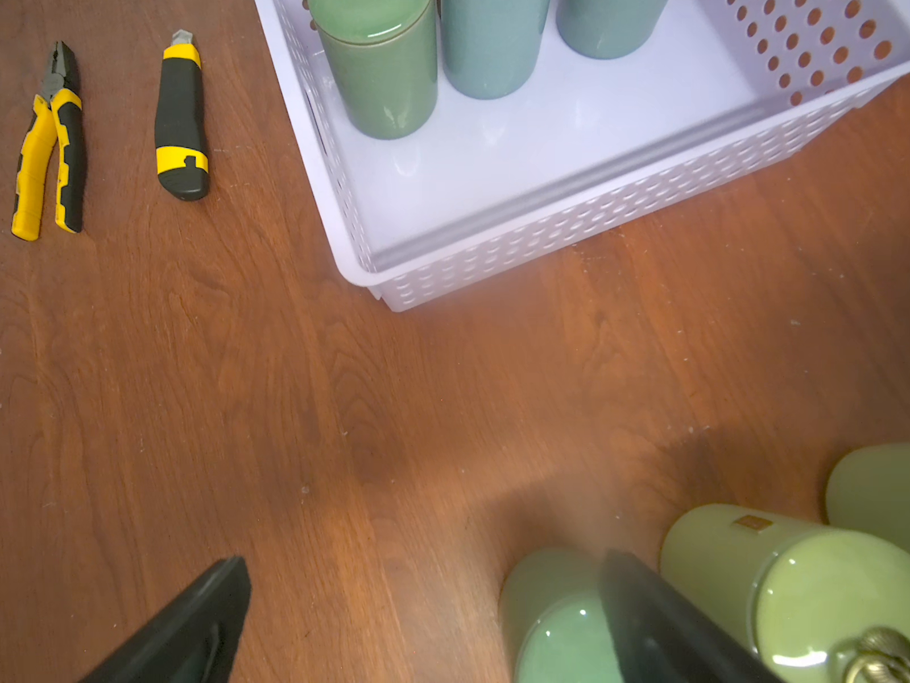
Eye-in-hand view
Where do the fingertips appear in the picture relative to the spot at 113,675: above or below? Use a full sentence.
The fingertips appear above the spot at 113,675 in the picture.

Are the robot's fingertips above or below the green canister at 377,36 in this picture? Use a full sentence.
In the picture, the robot's fingertips are below the green canister at 377,36.

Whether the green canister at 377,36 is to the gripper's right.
No

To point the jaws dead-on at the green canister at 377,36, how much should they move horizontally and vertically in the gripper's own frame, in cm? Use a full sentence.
In the end effector's frame, pointing the fingers straight at the green canister at 377,36 calls for a shift of 3.1 cm to the left and 14.1 cm up.

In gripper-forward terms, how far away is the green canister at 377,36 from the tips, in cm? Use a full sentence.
The remaining forward travel before the fingers are even with the green canister at 377,36 is 22.4 cm.

